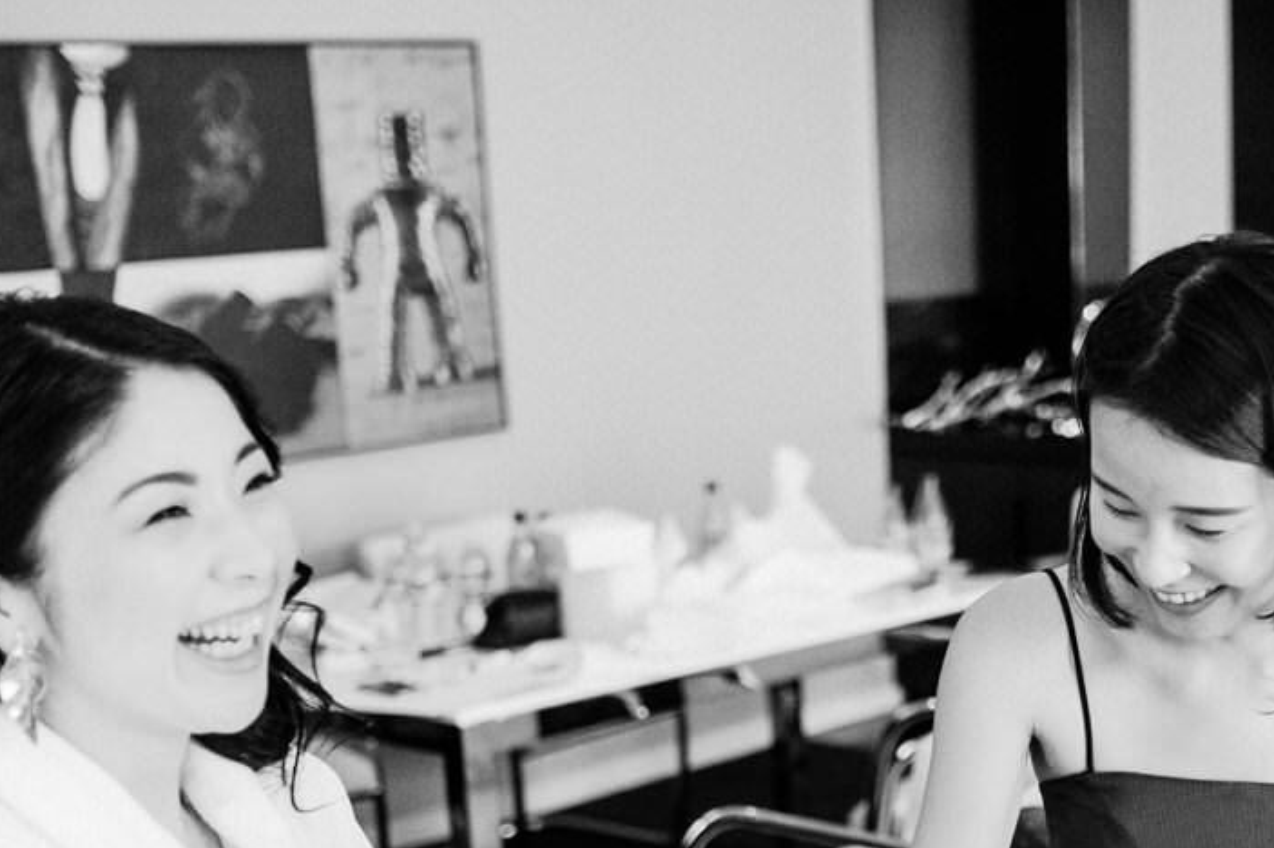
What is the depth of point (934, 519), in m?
6.008
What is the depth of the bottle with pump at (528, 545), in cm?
572.7
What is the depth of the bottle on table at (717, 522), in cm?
599.6
